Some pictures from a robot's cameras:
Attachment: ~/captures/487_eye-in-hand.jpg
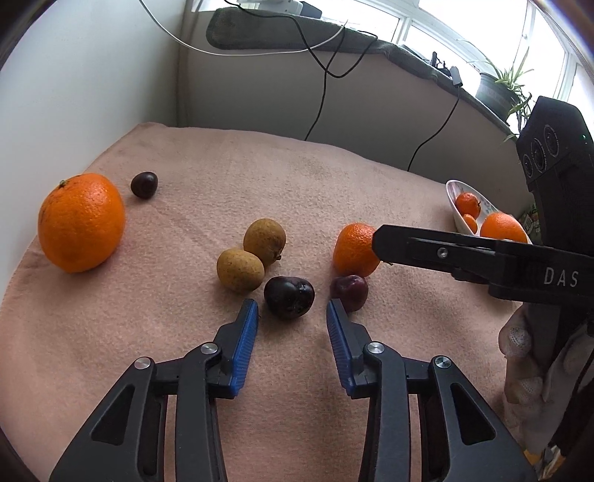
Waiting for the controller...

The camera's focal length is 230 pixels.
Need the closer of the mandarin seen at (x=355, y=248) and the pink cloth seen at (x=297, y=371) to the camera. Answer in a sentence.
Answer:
Checking the mandarin seen at (x=355, y=248) against the pink cloth seen at (x=297, y=371), the one with less depth is the pink cloth.
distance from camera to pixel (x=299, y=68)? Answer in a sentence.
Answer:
The camera is separated from pixel (x=299, y=68) by 11.9 inches.
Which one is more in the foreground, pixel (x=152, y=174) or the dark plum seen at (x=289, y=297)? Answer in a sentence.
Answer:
Of the two, pixel (x=152, y=174) and the dark plum seen at (x=289, y=297), the one nearest the camera is the dark plum seen at (x=289, y=297).
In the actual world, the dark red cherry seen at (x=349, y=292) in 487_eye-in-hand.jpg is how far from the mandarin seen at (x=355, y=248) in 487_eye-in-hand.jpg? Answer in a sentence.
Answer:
The straight-line distance between the dark red cherry seen at (x=349, y=292) in 487_eye-in-hand.jpg and the mandarin seen at (x=355, y=248) in 487_eye-in-hand.jpg is 1.1 inches.
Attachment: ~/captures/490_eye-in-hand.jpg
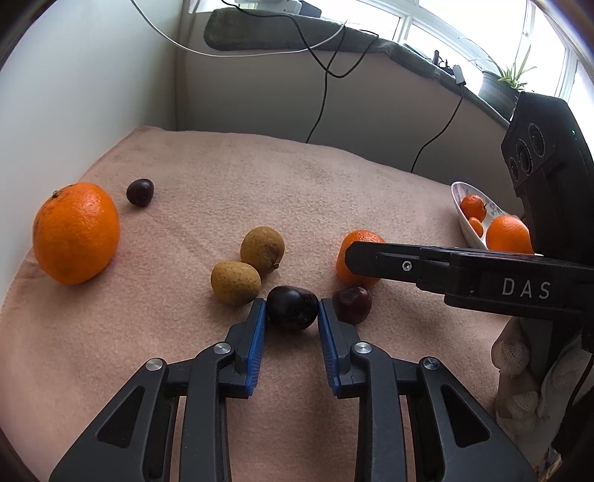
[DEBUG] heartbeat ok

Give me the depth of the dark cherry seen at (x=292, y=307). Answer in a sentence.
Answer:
The distance between the lens and the dark cherry seen at (x=292, y=307) is 4.3 inches.
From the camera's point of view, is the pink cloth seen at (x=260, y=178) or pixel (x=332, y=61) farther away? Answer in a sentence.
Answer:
Checking pixel (x=332, y=61) against the pink cloth seen at (x=260, y=178), the farther from the camera turns out to be pixel (x=332, y=61).
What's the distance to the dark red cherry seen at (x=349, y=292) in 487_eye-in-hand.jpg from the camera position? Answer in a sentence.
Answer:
Measured from the camera, the dark red cherry seen at (x=349, y=292) in 487_eye-in-hand.jpg is 5.2 inches away.
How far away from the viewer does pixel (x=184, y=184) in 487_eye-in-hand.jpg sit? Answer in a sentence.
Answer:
The camera sees pixel (x=184, y=184) in 487_eye-in-hand.jpg at a depth of 7.2 inches.
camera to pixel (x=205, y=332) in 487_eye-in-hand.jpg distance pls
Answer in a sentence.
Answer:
The depth at pixel (x=205, y=332) in 487_eye-in-hand.jpg is 4.3 inches.
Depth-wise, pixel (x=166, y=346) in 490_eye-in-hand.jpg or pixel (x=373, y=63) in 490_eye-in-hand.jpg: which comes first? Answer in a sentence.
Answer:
Comparing how far pixel (x=166, y=346) in 490_eye-in-hand.jpg and pixel (x=373, y=63) in 490_eye-in-hand.jpg are from the camera, the nearer is pixel (x=166, y=346) in 490_eye-in-hand.jpg.
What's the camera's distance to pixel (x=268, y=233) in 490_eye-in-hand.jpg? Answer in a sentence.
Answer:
The distance from the camera to pixel (x=268, y=233) in 490_eye-in-hand.jpg comes out to 5.3 inches.
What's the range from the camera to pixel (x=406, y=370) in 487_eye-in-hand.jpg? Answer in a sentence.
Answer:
The estimated depth of pixel (x=406, y=370) in 487_eye-in-hand.jpg from the camera is 2.6 inches.
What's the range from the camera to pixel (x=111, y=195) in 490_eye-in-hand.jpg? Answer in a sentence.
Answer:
Pixel (x=111, y=195) in 490_eye-in-hand.jpg sits 6.1 inches from the camera.
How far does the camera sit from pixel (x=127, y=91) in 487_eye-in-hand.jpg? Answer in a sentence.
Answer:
Pixel (x=127, y=91) in 487_eye-in-hand.jpg lies at roughly 7.0 inches from the camera.
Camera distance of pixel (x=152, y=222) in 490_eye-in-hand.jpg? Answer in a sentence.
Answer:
The distance between the lens and pixel (x=152, y=222) in 490_eye-in-hand.jpg is 5.9 inches.
